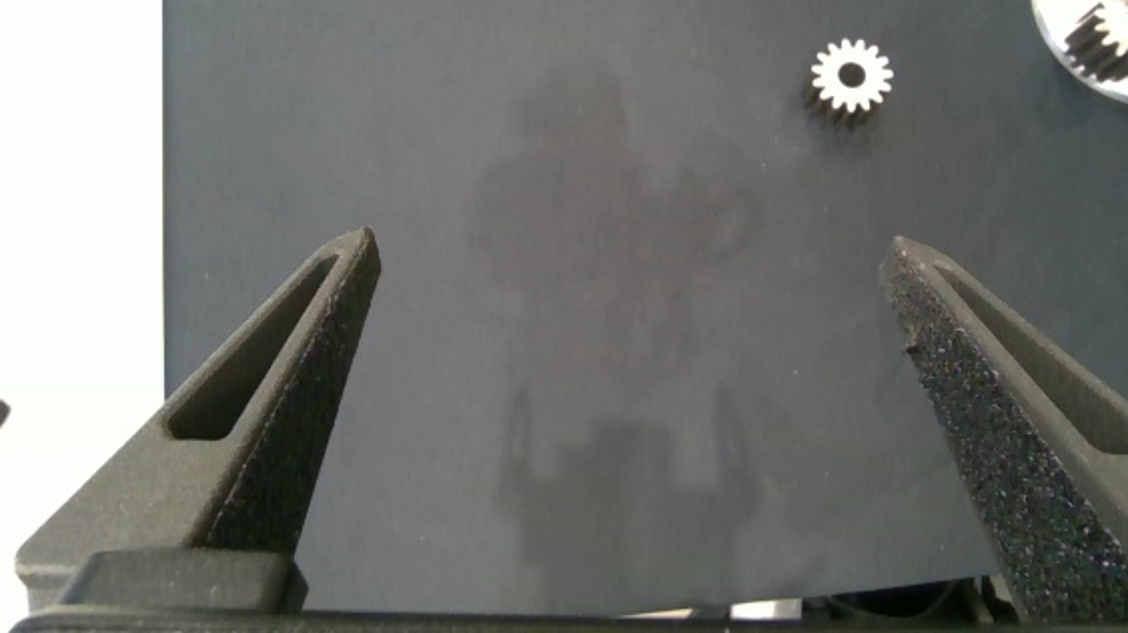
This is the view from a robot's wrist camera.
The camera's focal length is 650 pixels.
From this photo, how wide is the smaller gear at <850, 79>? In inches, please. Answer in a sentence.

The estimated width of the smaller gear at <850, 79> is 1.8 in.

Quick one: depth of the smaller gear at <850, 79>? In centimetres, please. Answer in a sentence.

The smaller gear at <850, 79> has a depth from the camera of 36.3 cm.

